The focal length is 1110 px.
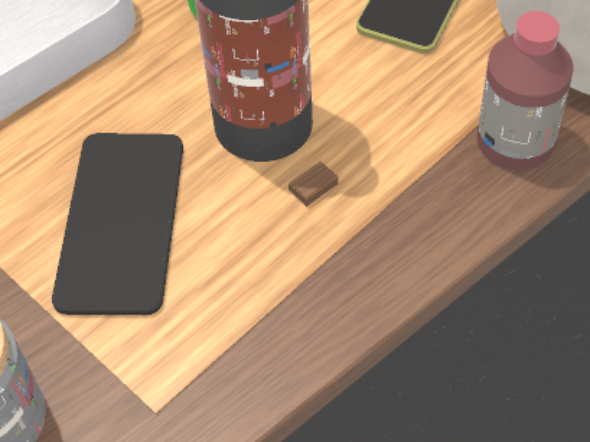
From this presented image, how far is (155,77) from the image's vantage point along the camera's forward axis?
0.896 meters

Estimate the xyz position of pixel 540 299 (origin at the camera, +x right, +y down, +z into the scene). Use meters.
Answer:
(0.395, 0.128, 1.766)

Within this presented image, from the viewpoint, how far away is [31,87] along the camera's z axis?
875 millimetres

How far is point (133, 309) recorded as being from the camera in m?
0.767

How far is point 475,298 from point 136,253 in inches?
41.94

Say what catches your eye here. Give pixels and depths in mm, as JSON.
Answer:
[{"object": "phone", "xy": [119, 226], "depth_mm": 805}]

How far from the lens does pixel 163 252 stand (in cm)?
79.1

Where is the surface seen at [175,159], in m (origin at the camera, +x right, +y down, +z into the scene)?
(-0.089, -0.046, 0.838)

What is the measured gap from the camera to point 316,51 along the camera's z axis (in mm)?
907

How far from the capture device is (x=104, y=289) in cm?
77.6

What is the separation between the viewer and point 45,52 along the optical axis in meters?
0.862

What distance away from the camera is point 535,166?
2.723ft
